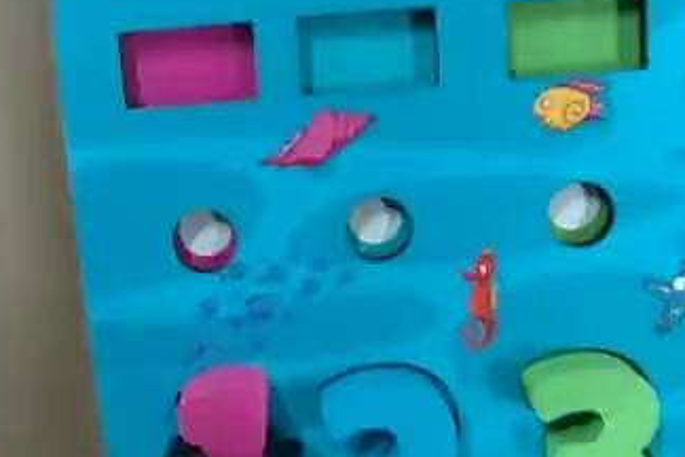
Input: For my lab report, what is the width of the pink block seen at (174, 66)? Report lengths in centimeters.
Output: 1.4cm
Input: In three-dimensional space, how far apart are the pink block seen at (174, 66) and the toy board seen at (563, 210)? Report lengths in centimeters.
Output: 8.3cm
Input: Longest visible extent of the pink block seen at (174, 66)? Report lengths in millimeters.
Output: 26mm
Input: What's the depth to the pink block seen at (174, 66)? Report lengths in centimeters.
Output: 16.4cm
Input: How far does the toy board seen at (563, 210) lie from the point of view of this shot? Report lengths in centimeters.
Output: 16.5cm
